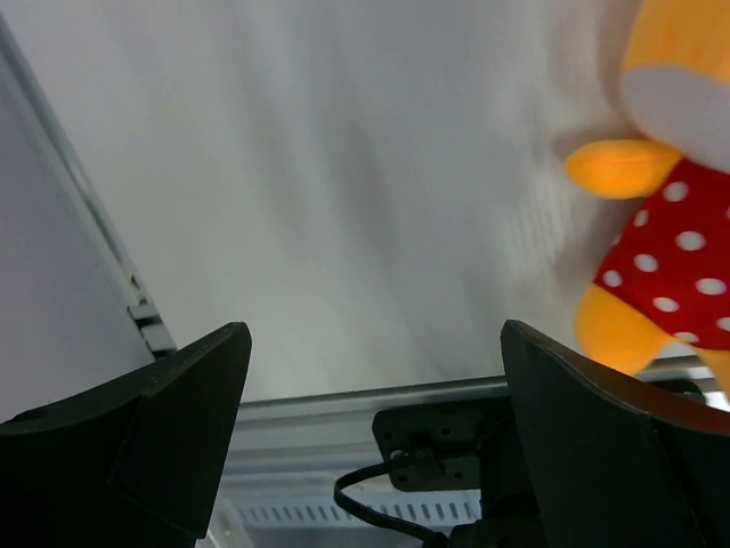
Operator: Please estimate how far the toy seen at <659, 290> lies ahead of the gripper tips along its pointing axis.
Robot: 34 mm
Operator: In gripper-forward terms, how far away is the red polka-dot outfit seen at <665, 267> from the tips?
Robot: 38 mm
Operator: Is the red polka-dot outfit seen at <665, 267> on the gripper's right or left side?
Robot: right
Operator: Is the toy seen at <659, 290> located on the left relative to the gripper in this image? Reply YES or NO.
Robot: NO
